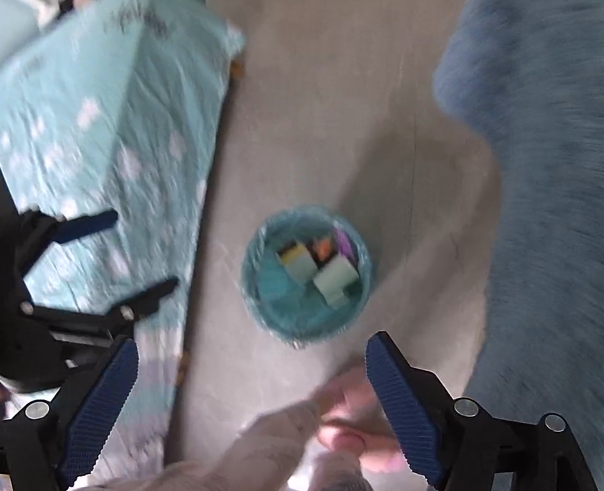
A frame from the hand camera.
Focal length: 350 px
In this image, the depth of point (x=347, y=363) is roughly 0.756 metres.
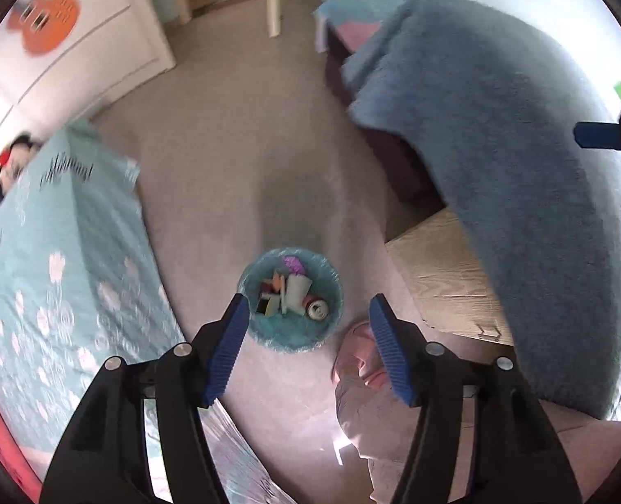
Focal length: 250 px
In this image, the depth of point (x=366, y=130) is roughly 0.764 metres.
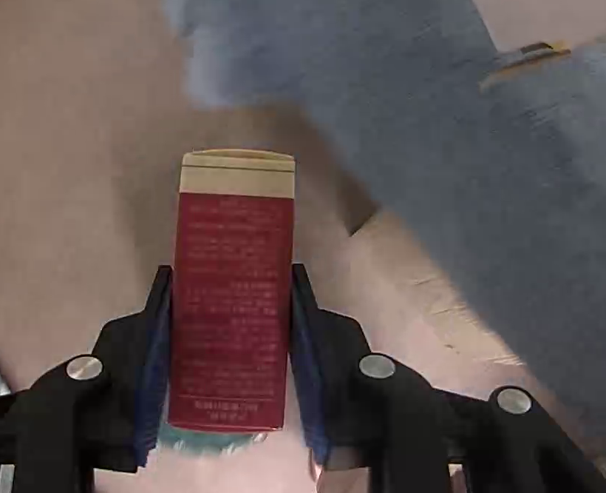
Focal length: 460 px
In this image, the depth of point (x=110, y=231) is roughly 0.828 metres.
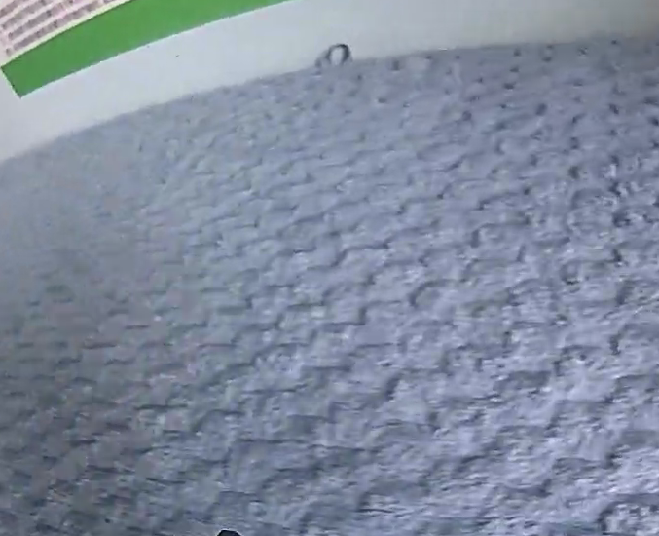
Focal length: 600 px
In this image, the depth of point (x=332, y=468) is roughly 0.215 metres.
